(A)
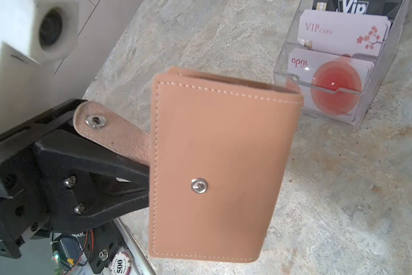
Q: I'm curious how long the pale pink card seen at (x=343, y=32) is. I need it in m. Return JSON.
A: {"result_m": 0.089}
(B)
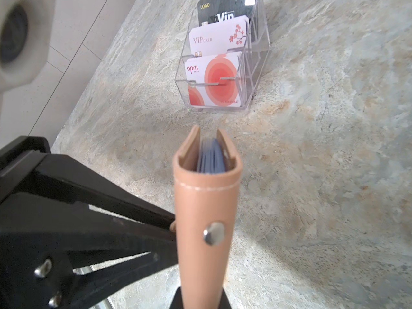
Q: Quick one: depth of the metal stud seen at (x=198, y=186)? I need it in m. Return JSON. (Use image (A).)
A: {"result_m": 0.137}
